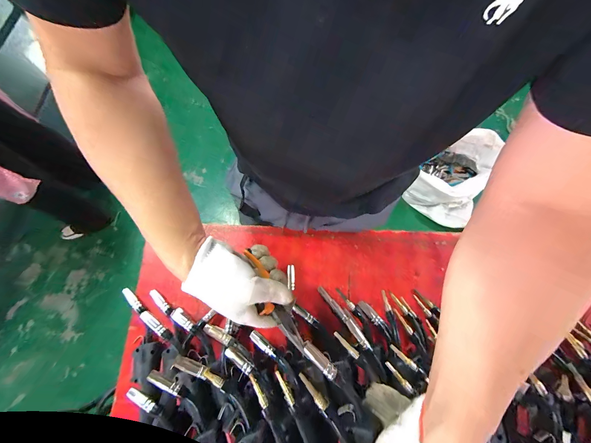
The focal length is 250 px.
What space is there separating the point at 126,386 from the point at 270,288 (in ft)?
1.323

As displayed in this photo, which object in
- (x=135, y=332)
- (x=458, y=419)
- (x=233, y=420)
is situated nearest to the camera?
(x=458, y=419)

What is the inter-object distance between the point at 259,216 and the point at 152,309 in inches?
11.51

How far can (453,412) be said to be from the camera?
8.95 inches

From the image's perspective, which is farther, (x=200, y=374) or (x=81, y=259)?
(x=81, y=259)

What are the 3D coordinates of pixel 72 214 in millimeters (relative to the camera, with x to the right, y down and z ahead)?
(-1188, -40, 1332)

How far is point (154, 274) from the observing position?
0.540 metres

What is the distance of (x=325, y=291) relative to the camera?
0.535 meters

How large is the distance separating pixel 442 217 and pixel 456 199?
0.396 feet

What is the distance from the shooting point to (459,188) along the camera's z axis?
129.0 cm

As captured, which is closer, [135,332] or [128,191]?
[128,191]

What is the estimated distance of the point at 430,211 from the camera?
1.414 m

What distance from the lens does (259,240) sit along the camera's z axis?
572mm

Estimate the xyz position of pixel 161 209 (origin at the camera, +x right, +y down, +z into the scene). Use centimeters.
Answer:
(-14.7, -1.3, 27.4)

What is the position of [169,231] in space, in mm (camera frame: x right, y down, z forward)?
(-138, 10, 273)

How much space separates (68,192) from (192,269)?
1590mm

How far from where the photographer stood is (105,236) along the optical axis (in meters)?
1.272

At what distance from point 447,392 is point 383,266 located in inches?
12.96

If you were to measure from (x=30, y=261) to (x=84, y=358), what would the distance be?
51.2 cm

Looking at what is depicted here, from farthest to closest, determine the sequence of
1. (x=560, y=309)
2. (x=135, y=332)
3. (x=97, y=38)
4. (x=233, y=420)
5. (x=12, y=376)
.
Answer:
(x=12, y=376), (x=135, y=332), (x=233, y=420), (x=97, y=38), (x=560, y=309)

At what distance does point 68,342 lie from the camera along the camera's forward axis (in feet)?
3.875

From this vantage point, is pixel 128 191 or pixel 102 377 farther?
pixel 102 377

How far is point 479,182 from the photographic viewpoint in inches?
49.90
